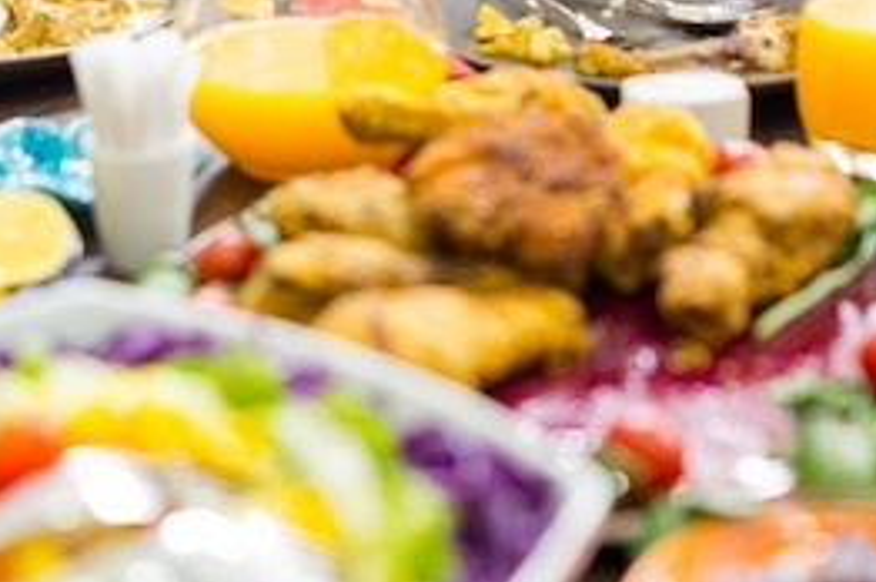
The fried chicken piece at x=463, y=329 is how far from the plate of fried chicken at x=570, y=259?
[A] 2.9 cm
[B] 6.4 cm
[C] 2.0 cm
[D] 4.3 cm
B
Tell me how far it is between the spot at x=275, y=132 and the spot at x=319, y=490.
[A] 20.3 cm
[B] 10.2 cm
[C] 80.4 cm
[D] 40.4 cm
D
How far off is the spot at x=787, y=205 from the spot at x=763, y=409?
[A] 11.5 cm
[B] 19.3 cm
A
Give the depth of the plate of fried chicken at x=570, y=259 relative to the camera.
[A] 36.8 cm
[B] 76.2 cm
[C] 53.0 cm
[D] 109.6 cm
D
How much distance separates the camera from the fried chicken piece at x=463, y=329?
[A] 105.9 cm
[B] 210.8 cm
A
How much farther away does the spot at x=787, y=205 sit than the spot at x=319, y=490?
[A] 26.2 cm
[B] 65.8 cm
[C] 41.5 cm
A
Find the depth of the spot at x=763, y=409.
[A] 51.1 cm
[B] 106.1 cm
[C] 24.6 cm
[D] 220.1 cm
B
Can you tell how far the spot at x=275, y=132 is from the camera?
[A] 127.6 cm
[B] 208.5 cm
A
